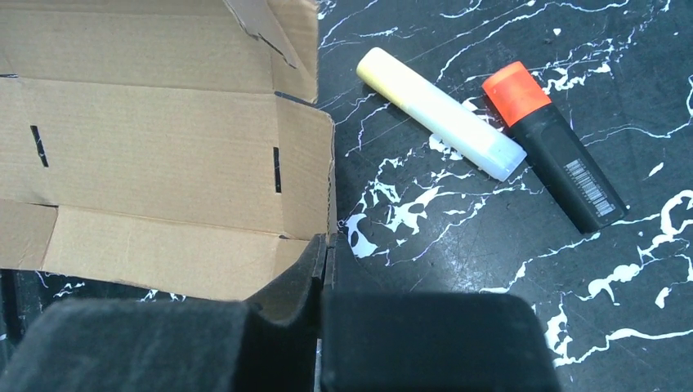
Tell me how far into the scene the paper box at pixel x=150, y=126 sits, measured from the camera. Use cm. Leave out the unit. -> 18.7
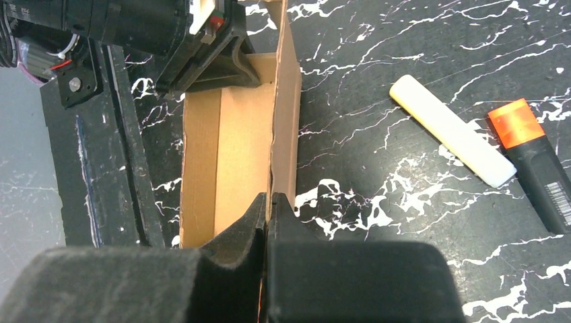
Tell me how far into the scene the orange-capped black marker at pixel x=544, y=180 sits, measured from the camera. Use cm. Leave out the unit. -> 21.8
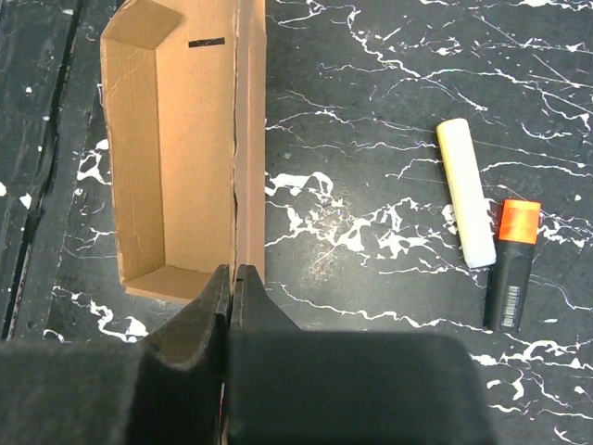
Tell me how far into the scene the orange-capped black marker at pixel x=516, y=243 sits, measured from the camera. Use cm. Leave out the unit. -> 31.0
